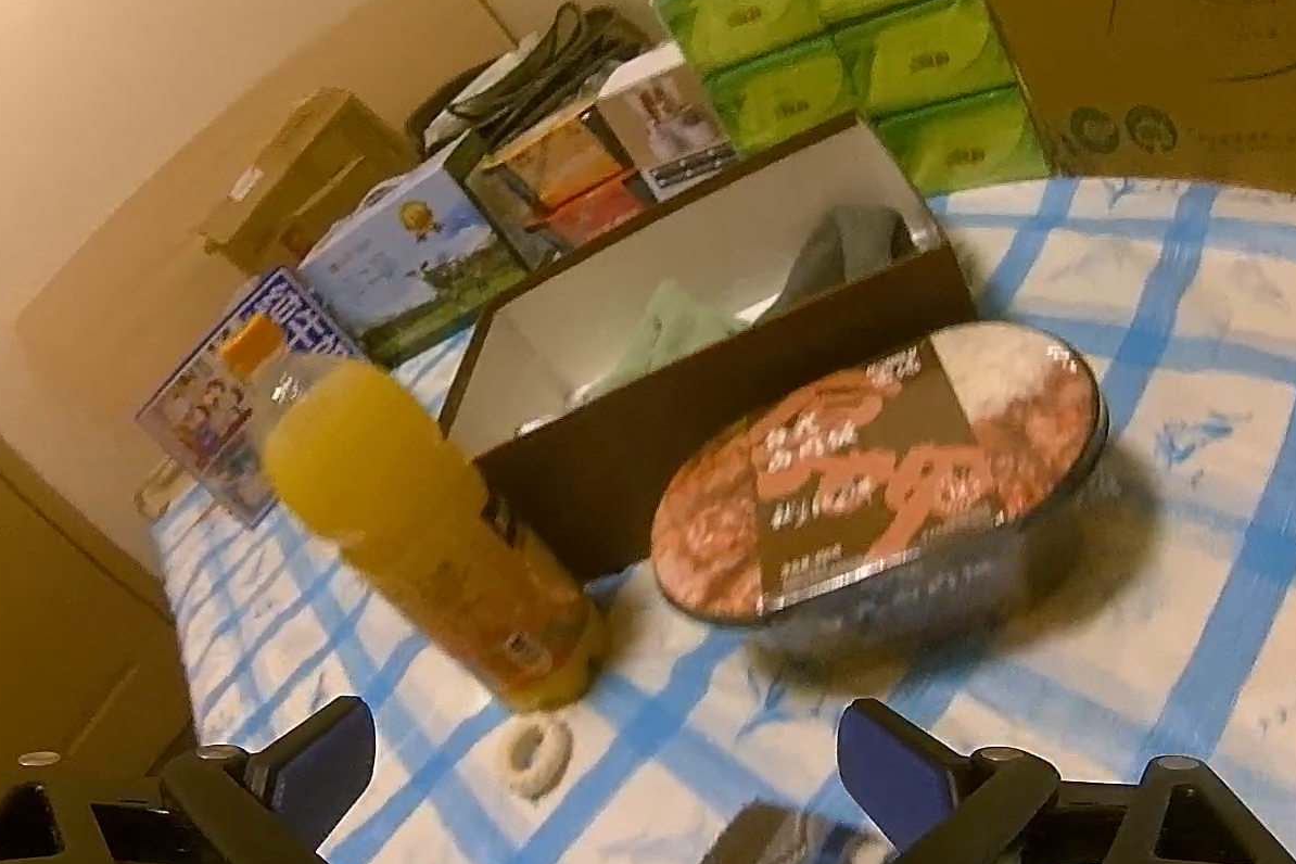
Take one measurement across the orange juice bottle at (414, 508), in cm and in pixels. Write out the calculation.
True size: about 8.1 cm
Opposite edges: (356, 567), (466, 457)
Size in the image = sqrt((466 - 356)^2 + (567 - 457)^2) = 156 px
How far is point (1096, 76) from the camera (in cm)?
42.6
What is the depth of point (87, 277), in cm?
146.2
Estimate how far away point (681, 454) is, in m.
0.452
